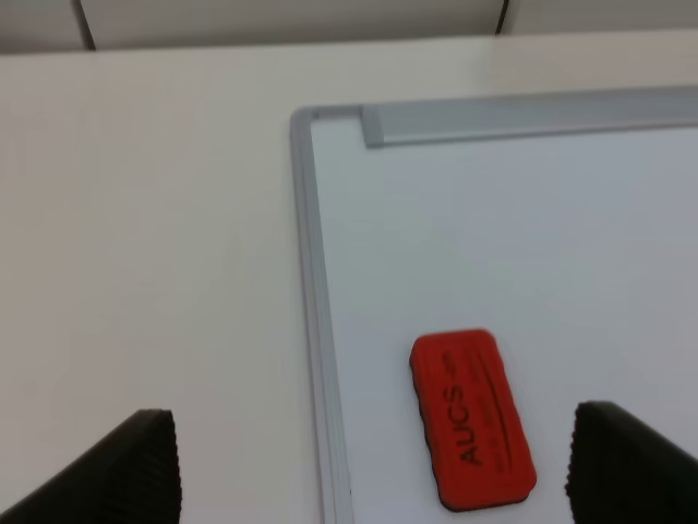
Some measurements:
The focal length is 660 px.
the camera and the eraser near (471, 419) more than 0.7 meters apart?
no
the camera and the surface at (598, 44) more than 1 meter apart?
no
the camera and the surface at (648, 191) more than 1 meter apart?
no
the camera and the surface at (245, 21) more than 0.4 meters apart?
yes
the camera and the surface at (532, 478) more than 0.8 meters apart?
no
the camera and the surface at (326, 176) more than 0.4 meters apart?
yes
